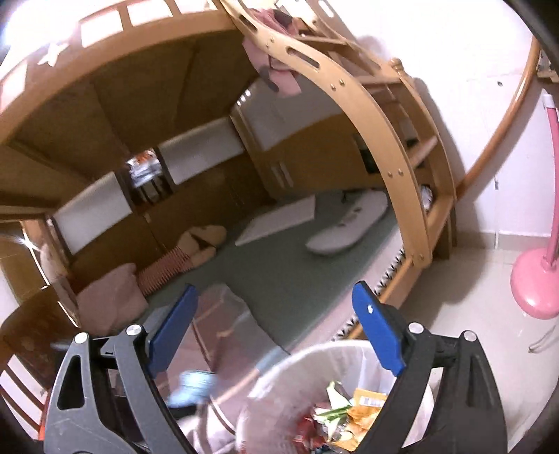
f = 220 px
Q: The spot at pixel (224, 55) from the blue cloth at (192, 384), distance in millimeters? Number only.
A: 1155
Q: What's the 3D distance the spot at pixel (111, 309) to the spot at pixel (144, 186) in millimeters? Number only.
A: 1089
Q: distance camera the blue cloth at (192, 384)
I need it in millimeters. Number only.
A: 176
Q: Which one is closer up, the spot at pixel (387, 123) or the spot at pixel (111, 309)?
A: spot at pixel (387, 123)
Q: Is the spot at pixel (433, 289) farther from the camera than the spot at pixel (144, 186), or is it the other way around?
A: spot at pixel (144, 186)
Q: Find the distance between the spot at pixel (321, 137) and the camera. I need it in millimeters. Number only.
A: 1147
